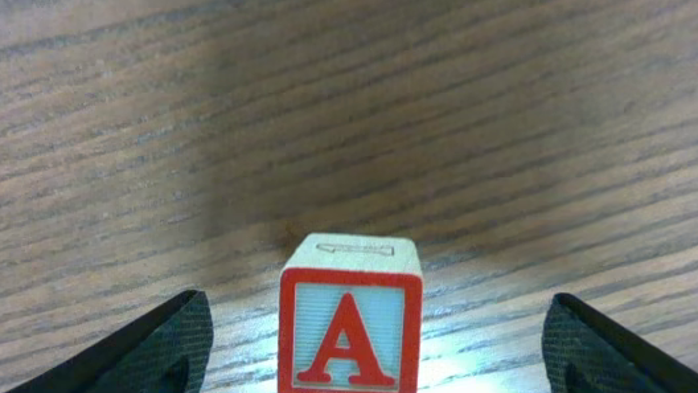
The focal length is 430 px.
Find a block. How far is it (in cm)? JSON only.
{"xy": [350, 282], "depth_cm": 9.2}
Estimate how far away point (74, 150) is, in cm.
12.0
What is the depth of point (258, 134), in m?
0.119
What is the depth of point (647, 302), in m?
0.120
